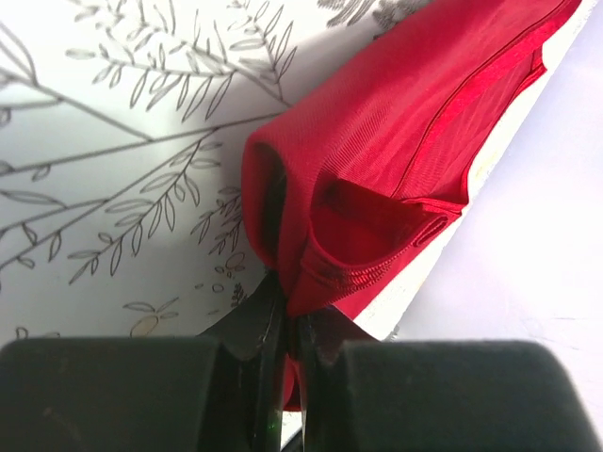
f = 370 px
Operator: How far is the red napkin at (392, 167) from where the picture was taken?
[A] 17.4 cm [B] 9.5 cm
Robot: [A] 17.4 cm
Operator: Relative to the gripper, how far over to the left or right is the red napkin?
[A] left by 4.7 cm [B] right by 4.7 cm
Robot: [B] right by 4.7 cm
